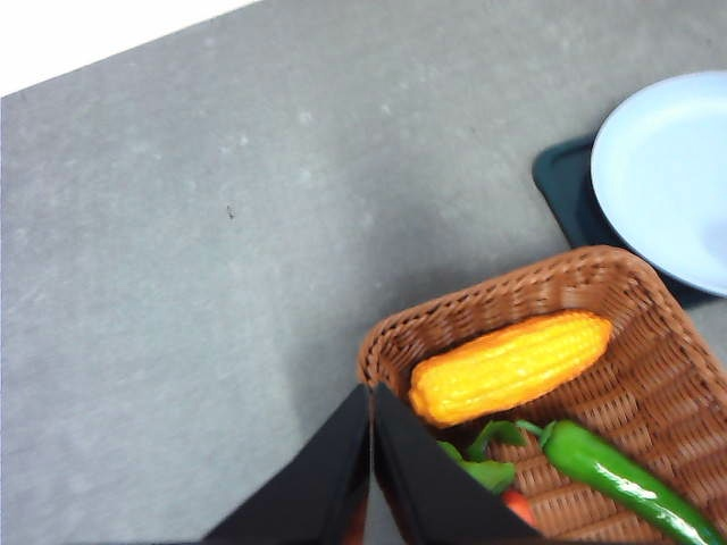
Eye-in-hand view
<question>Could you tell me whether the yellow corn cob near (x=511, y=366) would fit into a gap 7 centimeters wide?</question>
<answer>Yes</answer>
